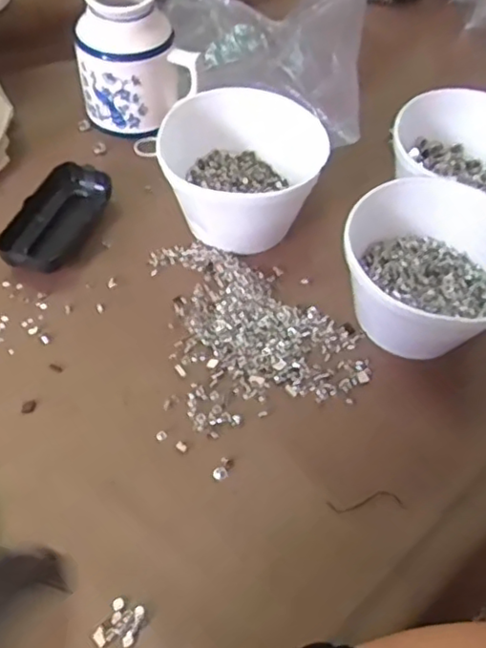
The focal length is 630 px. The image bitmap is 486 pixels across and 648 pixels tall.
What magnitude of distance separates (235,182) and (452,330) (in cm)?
23.8

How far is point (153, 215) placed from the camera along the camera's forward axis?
0.553 metres

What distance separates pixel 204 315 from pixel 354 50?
13.54 inches

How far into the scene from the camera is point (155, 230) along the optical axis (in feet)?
1.766

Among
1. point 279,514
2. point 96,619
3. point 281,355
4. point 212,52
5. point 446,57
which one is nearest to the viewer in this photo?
point 96,619

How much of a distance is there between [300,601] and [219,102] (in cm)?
38.7

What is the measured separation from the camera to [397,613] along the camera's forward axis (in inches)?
14.38

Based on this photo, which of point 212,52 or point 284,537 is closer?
point 284,537

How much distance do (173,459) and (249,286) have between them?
0.151 m

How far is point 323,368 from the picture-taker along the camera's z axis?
461 millimetres

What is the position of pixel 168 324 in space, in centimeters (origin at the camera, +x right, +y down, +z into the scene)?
(-5.6, 0.1, 47.7)

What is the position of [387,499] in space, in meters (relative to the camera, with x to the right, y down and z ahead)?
(0.094, 0.114, 0.406)

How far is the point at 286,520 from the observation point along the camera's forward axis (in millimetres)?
394

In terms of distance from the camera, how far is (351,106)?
1.841 feet

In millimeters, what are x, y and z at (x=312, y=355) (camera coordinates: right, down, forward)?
(52, 23, 468)

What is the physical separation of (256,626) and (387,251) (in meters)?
0.282

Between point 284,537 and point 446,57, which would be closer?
point 284,537

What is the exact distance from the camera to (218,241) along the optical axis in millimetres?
515

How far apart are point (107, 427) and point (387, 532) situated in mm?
195

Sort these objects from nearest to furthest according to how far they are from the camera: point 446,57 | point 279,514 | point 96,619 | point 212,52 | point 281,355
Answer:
point 96,619, point 279,514, point 281,355, point 212,52, point 446,57

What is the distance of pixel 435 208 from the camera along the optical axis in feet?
1.562

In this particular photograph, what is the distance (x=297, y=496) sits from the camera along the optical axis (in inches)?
15.87

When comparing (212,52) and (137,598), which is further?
(212,52)
